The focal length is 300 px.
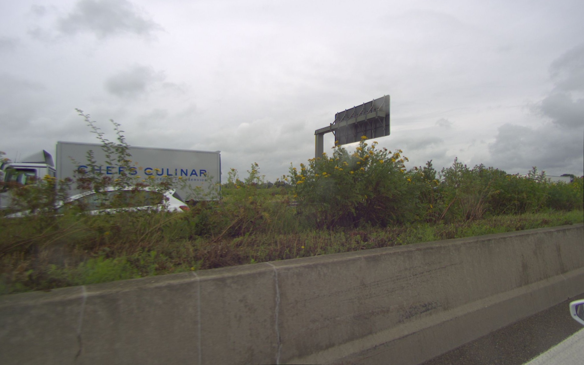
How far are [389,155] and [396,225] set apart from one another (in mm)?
1285

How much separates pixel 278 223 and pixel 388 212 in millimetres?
2104

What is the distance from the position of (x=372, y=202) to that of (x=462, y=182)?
9.38 ft

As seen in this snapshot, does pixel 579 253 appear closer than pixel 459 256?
No

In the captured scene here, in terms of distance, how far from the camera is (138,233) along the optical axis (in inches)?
127

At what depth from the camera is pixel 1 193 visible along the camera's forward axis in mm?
2814

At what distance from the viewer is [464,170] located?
643cm

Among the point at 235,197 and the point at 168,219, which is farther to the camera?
the point at 235,197

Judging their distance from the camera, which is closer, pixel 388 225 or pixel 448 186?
pixel 388 225

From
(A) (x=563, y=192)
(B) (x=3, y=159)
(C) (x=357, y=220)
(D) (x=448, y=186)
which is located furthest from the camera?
(A) (x=563, y=192)

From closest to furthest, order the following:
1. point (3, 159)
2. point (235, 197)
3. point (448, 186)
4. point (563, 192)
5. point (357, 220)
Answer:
1. point (3, 159)
2. point (235, 197)
3. point (357, 220)
4. point (448, 186)
5. point (563, 192)

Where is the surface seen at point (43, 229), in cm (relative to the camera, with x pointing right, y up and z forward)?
(-266, -46, 318)

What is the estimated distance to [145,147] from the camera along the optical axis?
1349cm

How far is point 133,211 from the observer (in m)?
3.29

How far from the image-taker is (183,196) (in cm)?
349

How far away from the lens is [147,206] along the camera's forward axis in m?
3.49

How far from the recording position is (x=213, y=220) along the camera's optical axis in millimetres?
3537

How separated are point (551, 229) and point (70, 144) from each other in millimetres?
14998

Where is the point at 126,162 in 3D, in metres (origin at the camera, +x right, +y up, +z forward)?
(-1.72, 0.22, 3.07)

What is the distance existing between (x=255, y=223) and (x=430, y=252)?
79.9 inches

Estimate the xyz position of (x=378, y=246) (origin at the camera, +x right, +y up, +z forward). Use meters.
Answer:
(0.79, -0.56, 2.81)

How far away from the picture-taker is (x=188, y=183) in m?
3.77

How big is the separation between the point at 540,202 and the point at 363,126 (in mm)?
16011
